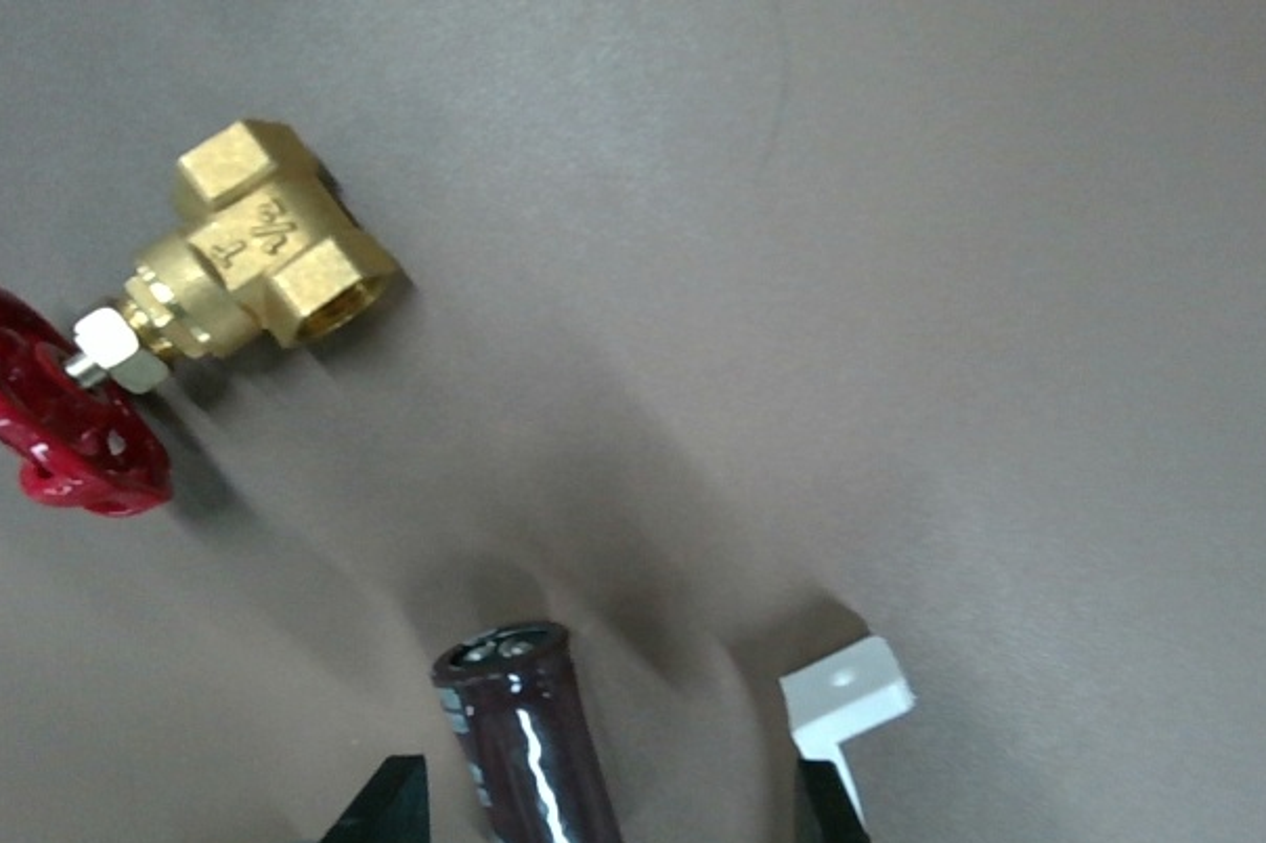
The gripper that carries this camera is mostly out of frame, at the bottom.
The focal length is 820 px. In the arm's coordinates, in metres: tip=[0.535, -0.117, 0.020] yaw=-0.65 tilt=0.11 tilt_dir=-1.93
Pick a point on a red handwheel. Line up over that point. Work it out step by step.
Red handwheel: at (68, 420)
Going straight down, the gripper lands at: (610, 799)
Offset right in the image: about -0.091 m
Offset up in the image: about 0.083 m
Image right, in the arm's axes = (cos(yaw), sin(yaw)) = (cos(-0.65), sin(-0.65)) = (0.796, -0.605)
Image up, in the arm's axes = (-sin(yaw), cos(yaw)) = (0.605, 0.796)
Move = offset right * image right + offset up * image up = -0.091 * (0.796, -0.605) + 0.083 * (0.605, 0.796) = (-0.022, 0.121) m
Target = tip + move = (0.535, -0.117) + (-0.022, 0.121) = (0.513, 0.004) m
Distance to move = sqrt((-0.022)^2 + 0.121^2) = 0.123 m
Lined up before the move (within 0.02 m)? 0.123 >= 0.02, so no
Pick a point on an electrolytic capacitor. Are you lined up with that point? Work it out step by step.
Electrolytic capacitor: at (533, 776)
Going straight down, the gripper lands at: (610, 799)
Offset right in the image: about -0.015 m
Offset up in the image: about 0.011 m
Image right, in the arm's axes = (cos(yaw), sin(yaw)) = (cos(-0.65), sin(-0.65)) = (0.796, -0.605)
Image up, in the arm's axes = (-sin(yaw), cos(yaw)) = (0.605, 0.796)
Move = offset right * image right + offset up * image up = -0.015 * (0.796, -0.605) + 0.011 * (0.605, 0.796) = (-0.005, 0.018) m
Target = tip + move = (0.535, -0.117) + (-0.005, 0.018) = (0.530, -0.099) m
Distance to move = sqrt((-0.005)^2 + 0.018^2) = 0.019 m
Lined up (within 0.02 m)? 0.019 < 0.02, so yes
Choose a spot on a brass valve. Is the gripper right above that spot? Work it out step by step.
Brass valve: at (269, 242)
Going straight down, the gripper lands at: (610, 799)
Offset right in the image: about -0.056 m
Offset up in the image: about 0.113 m
Image right, in the arm's axes = (cos(yaw), sin(yaw)) = (cos(-0.65), sin(-0.65)) = (0.796, -0.605)
Image up, in the arm's axes = (-sin(yaw), cos(yaw)) = (0.605, 0.796)
Move = offset right * image right + offset up * image up = -0.056 * (0.796, -0.605) + 0.113 * (0.605, 0.796) = (0.024, 0.124) m
Target = tip + move = (0.535, -0.117) + (0.024, 0.124) = (0.559, 0.007) m
Distance to move = sqrt(0.024^2 + 0.124^2) = 0.126 m
Lined up (within 0.02 m)? 0.126 >= 0.02, so no
